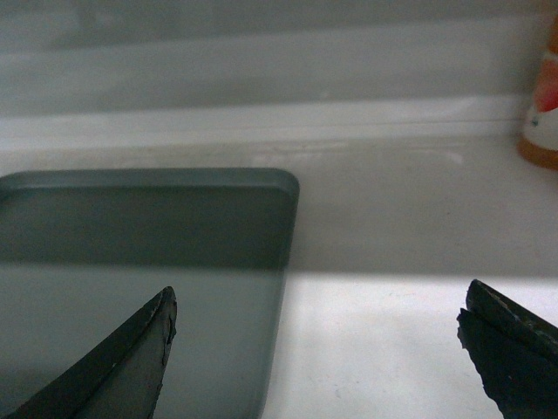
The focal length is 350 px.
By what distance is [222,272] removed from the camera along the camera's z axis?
10.46 inches

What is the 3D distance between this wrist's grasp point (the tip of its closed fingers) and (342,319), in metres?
0.140

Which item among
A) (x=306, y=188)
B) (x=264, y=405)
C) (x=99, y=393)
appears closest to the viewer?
(x=99, y=393)

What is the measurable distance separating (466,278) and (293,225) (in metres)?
0.137

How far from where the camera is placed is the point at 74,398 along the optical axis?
62 millimetres

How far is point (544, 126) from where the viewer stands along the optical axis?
1.051ft

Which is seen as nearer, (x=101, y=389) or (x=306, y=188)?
(x=101, y=389)

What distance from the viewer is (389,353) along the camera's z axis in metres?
0.209

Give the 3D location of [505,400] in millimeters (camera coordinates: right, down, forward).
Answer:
(52, 43, 82)

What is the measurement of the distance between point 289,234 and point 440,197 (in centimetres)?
14.8

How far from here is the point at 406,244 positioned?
281 mm

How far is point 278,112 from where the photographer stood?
404 millimetres

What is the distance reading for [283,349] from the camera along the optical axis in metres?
0.217

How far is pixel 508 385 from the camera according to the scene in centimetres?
8.0

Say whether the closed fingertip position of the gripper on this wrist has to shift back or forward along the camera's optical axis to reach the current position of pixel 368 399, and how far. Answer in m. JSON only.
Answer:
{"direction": "forward", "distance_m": 0.089}

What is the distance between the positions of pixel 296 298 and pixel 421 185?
7.03 inches

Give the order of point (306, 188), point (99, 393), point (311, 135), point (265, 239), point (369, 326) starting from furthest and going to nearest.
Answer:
1. point (311, 135)
2. point (306, 188)
3. point (265, 239)
4. point (369, 326)
5. point (99, 393)

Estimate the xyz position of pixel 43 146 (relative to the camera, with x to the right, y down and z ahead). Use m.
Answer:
(-0.331, -0.097, 0.475)

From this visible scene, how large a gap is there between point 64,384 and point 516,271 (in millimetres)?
279

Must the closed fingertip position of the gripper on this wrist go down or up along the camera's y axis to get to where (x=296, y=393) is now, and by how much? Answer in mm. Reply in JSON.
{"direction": "down", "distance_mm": 76}

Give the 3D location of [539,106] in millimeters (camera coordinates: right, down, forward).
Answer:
(234, -101, 320)

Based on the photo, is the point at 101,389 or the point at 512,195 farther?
the point at 512,195

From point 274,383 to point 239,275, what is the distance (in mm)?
85

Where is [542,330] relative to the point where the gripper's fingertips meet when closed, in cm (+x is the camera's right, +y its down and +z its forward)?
(5.0, 0.3, -2.1)

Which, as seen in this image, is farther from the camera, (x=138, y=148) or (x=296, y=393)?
(x=138, y=148)

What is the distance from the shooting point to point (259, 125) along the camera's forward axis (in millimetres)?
417
